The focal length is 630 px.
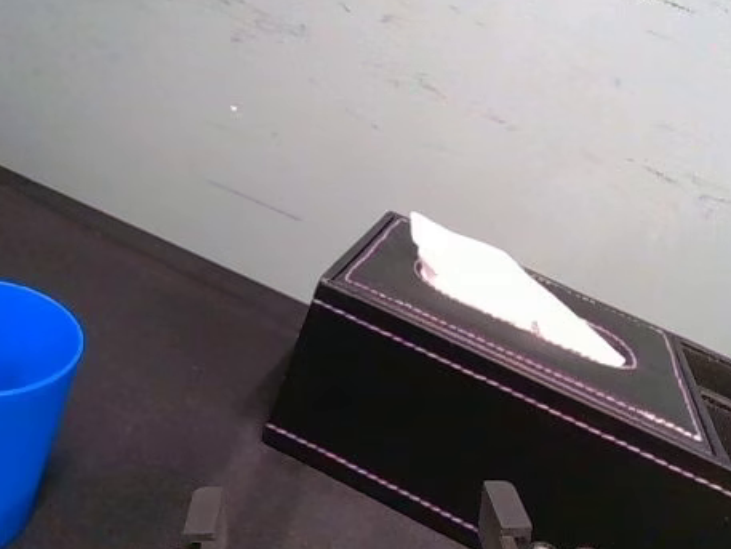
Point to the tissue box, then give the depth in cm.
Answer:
[517, 396], 26.0 cm

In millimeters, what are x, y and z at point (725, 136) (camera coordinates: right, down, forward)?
(308, -117, 572)

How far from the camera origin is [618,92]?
0.582 m

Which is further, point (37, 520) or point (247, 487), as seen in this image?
point (247, 487)

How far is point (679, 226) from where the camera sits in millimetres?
604

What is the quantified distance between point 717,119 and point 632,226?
0.111 meters

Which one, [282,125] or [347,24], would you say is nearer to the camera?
[347,24]

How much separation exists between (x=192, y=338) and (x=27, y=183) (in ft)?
0.692

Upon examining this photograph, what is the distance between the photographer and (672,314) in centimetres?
63.1

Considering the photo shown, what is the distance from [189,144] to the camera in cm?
71.0

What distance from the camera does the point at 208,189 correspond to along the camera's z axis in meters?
0.721

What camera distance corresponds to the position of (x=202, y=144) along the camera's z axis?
2.314 ft

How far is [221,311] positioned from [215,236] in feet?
1.169

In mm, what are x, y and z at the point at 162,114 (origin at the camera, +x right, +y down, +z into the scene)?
(-231, -181, 707)

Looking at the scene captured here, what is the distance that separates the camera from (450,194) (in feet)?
2.132

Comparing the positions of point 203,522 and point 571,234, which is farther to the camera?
point 571,234

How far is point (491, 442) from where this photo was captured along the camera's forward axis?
27.1 cm

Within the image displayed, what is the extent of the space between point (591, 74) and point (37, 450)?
547 mm
